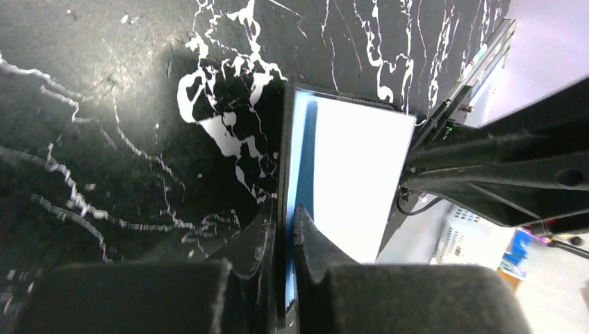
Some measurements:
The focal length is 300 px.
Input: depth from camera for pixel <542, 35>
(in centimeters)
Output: 50.6
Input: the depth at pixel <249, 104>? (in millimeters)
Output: 152
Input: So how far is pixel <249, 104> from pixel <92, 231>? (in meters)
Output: 0.088
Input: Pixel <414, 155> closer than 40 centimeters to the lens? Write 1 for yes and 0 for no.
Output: 1
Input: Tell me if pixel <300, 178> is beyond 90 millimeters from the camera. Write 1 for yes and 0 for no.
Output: 1
